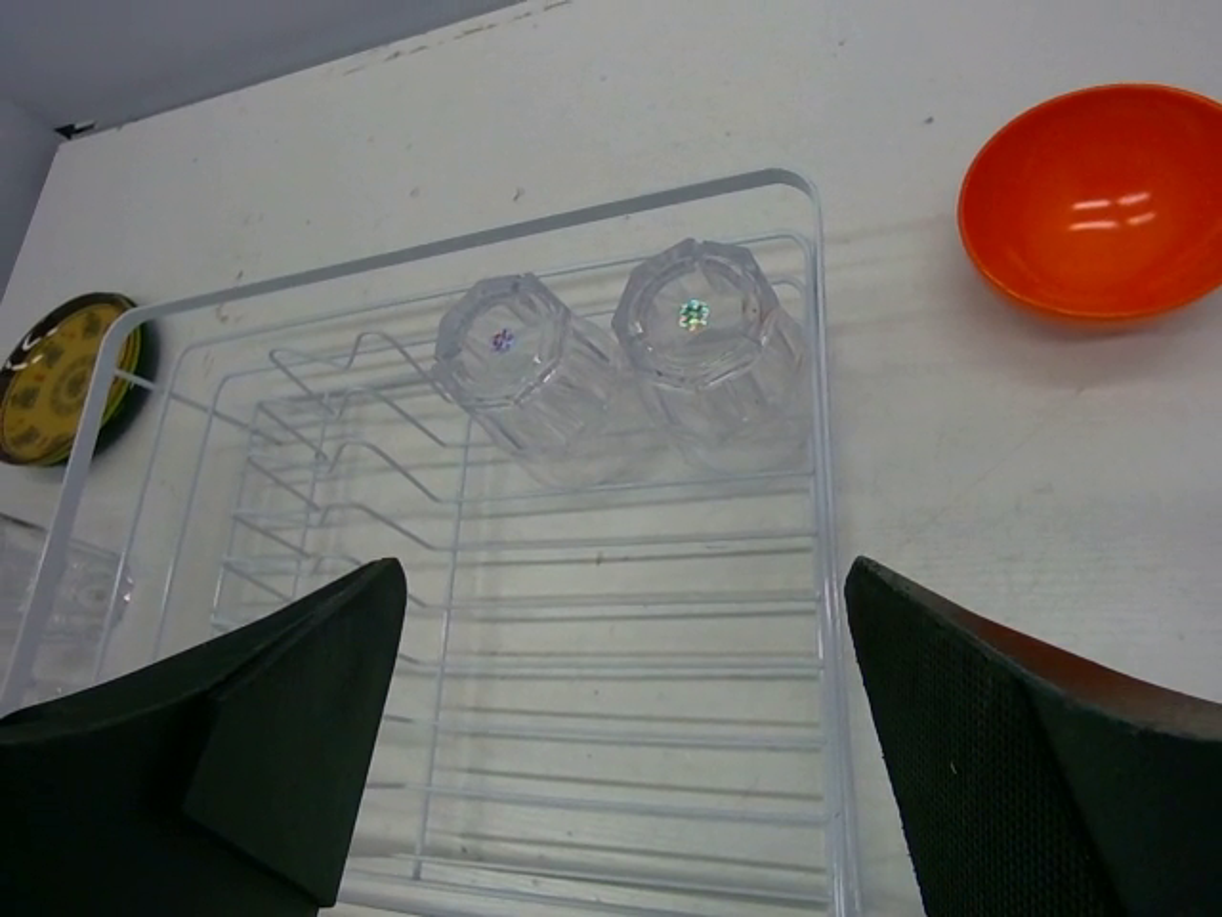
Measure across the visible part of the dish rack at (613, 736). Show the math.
Physical span: about 40.4 cm
Opposite edges: (34, 588), (833, 541)
Apparent span = sqrt((833 - 34)^2 + (588 - 541)^2) = 800 px
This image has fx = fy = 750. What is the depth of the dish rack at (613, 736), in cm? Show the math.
Depth = focal length * physical span / apparent span = 750 * 40.4 / 800 = 37.9 cm
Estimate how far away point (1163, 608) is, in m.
0.30
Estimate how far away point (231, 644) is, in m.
0.10
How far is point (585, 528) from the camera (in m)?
0.40
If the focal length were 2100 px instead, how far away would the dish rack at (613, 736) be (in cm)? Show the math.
Depth = focal length * physical span / apparent span = 2100 * 40.4 / 800 = 106.0 cm
